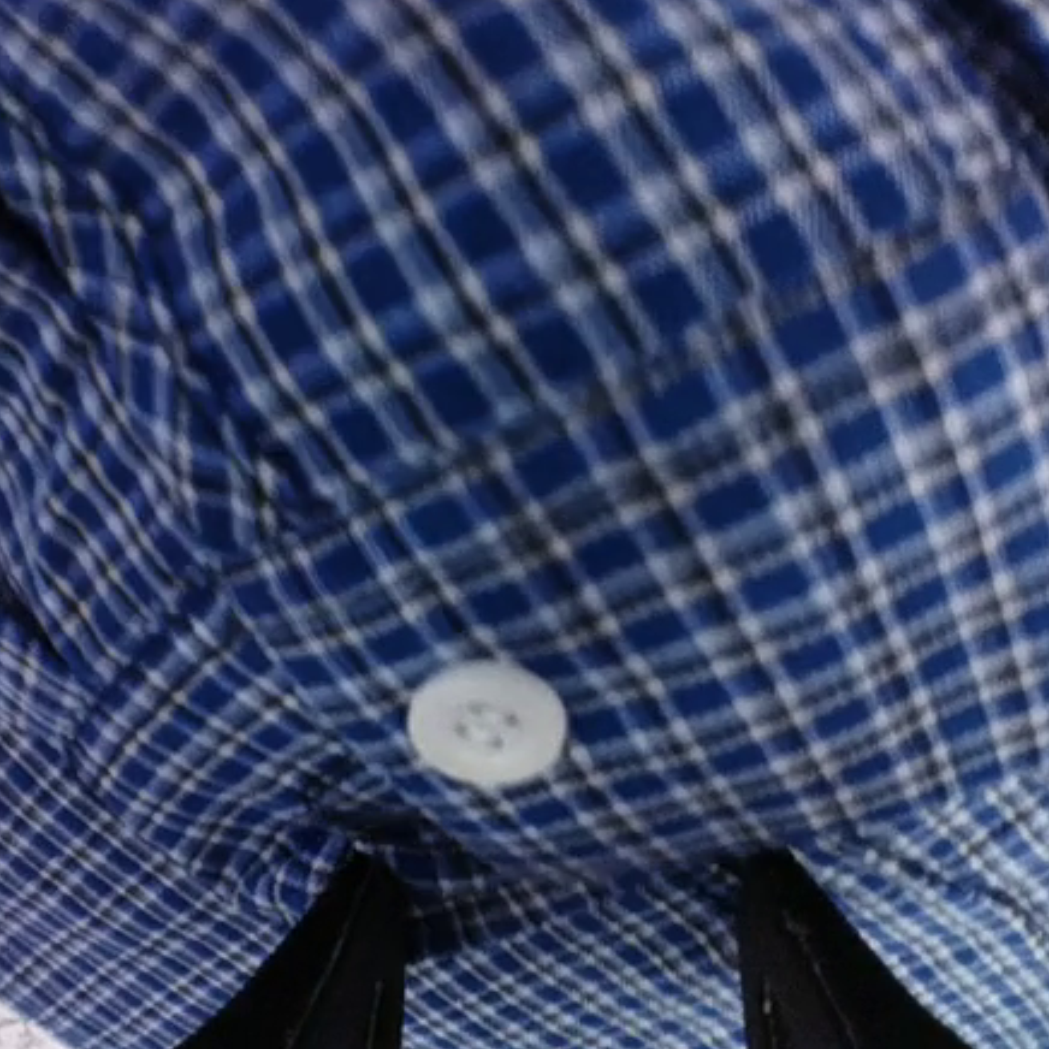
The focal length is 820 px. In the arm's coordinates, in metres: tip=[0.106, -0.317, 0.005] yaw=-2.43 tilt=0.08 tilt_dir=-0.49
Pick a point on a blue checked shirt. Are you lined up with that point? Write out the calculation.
Blue checked shirt: pixel (778, 323)
Where the gripper would land: (572, 882)
Gap right in the picture ≈ 0.017 m
Gap up in the picture ≈ 0.070 m
Picture right, in the arm's axes = (cos(yaw), sin(yaw)) = (cos(-2.43), sin(-2.43)) = (-0.757, -0.653)
Picture up, in the arm's axes = (-sin(yaw), cos(yaw)) = (0.653, -0.757)
Move = gap right × picture right + gap up × picture up = 0.017 × (-0.757, -0.653) + 0.070 × (0.653, -0.757) = (0.033, -0.064) m
Goal = tip + move = (0.106, -0.317) + (0.033, -0.064) = (0.139, -0.381) m
Distance to move = √(0.033² + (-0.064)²) = 0.072 m
Lined up (within 0.02 m)? 0.072 ≥ 0.02, so no
